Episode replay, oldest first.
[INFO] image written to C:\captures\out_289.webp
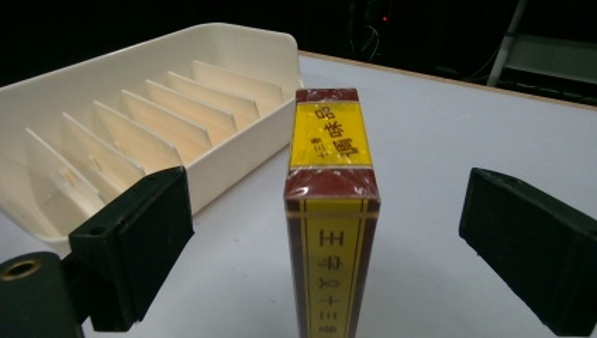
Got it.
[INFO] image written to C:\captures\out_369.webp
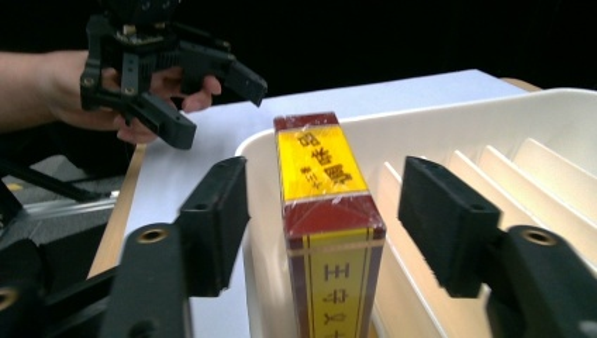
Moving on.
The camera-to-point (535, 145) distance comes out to 0.200 metres.
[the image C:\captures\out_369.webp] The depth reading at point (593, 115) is 0.193 metres.
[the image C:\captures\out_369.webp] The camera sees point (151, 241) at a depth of 0.063 metres.
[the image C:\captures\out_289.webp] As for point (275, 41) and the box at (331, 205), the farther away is point (275, 41).
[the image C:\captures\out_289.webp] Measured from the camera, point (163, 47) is 0.293 metres away.
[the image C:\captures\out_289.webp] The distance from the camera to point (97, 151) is 0.234 metres.
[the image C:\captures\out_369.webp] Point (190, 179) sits 0.289 metres from the camera.
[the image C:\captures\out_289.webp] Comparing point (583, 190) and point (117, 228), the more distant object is point (583, 190).
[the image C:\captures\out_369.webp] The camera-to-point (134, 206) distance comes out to 0.269 metres.
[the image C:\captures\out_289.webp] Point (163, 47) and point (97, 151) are 0.122 metres apart.
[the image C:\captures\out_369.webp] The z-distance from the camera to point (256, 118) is 0.383 metres.
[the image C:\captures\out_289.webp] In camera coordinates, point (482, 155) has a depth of 0.267 metres.
